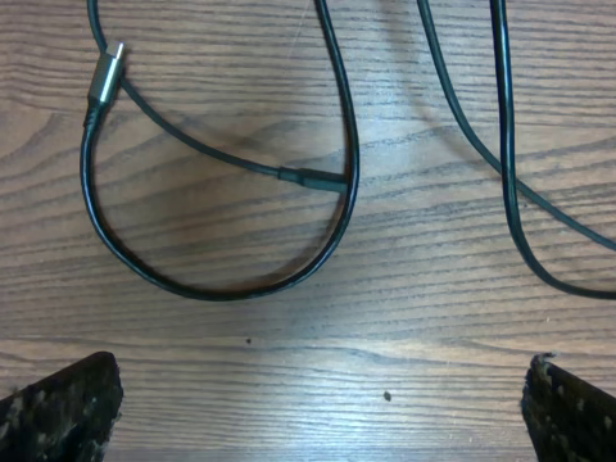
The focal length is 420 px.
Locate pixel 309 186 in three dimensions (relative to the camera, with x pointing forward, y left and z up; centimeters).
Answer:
(20.4, -0.1, 2.2)

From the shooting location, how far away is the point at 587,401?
2.82 inches

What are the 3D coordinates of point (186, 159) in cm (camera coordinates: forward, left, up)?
(21.5, 6.1, 3.6)

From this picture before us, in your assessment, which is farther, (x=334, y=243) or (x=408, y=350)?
(x=408, y=350)

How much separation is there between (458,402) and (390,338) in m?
0.061

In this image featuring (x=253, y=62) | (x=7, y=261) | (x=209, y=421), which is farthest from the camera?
(x=209, y=421)

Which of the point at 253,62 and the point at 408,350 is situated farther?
the point at 408,350

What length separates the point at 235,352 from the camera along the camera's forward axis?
238 mm

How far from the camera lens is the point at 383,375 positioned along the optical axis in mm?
241

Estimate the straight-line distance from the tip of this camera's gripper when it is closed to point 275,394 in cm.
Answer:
16.3

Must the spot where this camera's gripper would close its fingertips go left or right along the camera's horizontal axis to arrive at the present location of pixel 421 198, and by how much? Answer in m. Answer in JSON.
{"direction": "right", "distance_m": 0.057}

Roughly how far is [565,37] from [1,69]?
0.907ft

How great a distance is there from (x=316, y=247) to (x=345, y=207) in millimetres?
28

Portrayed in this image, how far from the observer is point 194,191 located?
218 millimetres

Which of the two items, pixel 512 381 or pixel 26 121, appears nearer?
pixel 26 121

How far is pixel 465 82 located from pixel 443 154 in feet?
0.121

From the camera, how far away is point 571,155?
21.3 cm

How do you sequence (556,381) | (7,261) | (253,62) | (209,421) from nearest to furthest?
1. (556,381)
2. (253,62)
3. (7,261)
4. (209,421)

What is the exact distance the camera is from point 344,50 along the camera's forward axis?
0.203 meters

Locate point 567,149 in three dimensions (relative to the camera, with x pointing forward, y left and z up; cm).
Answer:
(21.2, -13.7, 4.3)

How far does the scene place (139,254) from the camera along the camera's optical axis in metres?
0.226

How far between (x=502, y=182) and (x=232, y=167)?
14.1 cm

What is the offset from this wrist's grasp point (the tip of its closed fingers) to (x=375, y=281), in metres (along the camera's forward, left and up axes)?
(0.134, -0.034, 0.006)

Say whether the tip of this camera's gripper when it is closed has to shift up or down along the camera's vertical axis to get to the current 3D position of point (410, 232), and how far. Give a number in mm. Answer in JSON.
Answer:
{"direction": "up", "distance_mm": 33}

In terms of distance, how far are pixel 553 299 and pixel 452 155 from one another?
10.3cm

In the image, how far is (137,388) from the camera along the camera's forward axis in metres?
0.243

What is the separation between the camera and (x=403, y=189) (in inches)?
8.56
